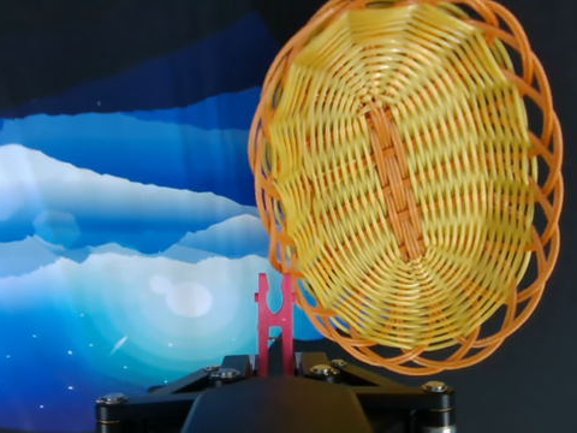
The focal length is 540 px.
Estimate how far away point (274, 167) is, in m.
0.27
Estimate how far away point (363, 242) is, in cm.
31.8
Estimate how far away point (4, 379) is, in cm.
38.0
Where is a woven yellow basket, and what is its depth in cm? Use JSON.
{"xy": [406, 168], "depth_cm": 29.8}
